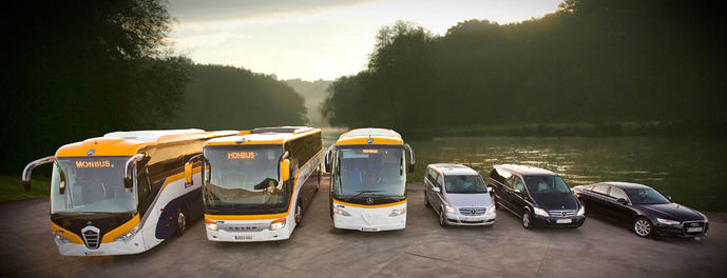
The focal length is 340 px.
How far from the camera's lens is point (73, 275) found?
8.48 m

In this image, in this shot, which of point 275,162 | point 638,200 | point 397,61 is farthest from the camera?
point 397,61

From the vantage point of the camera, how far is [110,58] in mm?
27656

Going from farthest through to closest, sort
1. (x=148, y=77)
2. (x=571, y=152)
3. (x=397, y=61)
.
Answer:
(x=397, y=61)
(x=571, y=152)
(x=148, y=77)

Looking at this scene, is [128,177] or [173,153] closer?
[128,177]

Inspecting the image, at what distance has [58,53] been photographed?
957 inches

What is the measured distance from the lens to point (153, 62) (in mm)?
30797

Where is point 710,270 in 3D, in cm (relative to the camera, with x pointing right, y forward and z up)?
(877, 854, -332)

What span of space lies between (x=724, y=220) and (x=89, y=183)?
70.8 ft

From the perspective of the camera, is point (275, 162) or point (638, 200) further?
point (638, 200)

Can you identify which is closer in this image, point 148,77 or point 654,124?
point 148,77

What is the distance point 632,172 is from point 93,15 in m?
47.7

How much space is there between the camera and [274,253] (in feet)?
31.6

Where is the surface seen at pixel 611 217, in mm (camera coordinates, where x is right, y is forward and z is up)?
(8915, 12148, -2826)

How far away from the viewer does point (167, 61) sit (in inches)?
1185

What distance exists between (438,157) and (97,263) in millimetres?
35979

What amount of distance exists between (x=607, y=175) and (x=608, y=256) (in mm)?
24904

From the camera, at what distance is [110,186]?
8570 millimetres

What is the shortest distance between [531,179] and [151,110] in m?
31.8

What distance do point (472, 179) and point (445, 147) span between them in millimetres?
39959

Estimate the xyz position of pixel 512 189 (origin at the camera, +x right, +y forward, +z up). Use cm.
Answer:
(575, 1306, -194)

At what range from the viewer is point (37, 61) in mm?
23734

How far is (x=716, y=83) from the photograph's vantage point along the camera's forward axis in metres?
66.2
